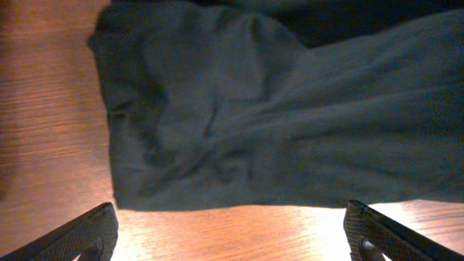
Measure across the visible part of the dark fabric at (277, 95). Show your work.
Real size ~ 18.4 cm
Edge pixels: (276, 14), (279, 204)
Apparent size = sqrt((279 - 276)**2 + (204 - 14)**2) = 190 px
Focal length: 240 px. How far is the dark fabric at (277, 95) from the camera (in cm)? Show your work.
Distance from the camera = focal length * real size / apparent size = 240 * 18.4 / 190 = 23.2 cm
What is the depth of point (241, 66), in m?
0.211
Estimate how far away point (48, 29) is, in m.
0.190
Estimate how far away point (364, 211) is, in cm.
8.3
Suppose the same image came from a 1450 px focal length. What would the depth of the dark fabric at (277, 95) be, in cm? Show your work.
Distance from the camera = focal length * real size / apparent size = 1450 * 18.4 / 190 = 140.4 cm
